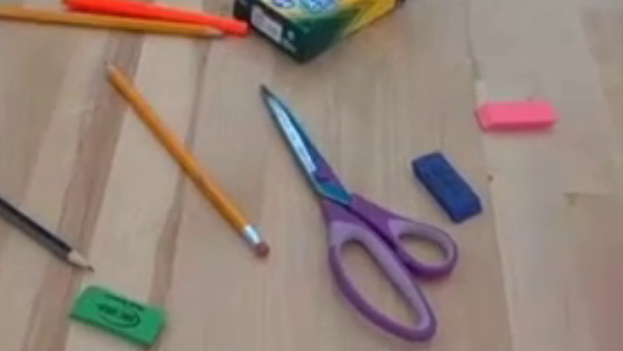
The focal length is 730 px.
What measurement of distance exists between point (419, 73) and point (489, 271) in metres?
0.17

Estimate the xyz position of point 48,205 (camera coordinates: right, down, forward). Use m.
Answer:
(-0.153, 0.018, 0.416)

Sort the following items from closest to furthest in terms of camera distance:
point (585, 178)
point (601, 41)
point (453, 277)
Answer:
1. point (453, 277)
2. point (585, 178)
3. point (601, 41)

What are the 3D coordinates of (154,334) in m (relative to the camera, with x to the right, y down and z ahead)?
(-0.080, 0.081, 0.361)

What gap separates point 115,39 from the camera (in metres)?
0.52

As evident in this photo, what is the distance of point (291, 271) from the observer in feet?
1.32

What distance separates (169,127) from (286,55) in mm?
107

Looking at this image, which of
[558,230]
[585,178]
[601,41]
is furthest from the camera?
[601,41]

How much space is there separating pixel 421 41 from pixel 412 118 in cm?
8.3

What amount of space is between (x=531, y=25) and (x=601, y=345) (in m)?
0.28

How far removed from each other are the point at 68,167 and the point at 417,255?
21.4 cm

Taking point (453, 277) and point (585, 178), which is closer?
point (453, 277)

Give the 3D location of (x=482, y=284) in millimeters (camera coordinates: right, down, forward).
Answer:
(96, 62, 410)

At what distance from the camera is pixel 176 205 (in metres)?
0.43

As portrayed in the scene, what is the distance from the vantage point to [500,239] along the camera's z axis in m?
0.43

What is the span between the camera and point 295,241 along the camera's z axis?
16.39 inches

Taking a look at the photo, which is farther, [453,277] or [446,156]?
[446,156]

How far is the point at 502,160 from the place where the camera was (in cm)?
47.7

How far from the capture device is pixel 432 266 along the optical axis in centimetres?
40.7

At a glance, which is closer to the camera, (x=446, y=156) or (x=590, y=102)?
(x=446, y=156)

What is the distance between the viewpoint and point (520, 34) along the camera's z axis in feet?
1.87

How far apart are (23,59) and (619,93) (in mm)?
416

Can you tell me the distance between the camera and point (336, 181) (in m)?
0.44
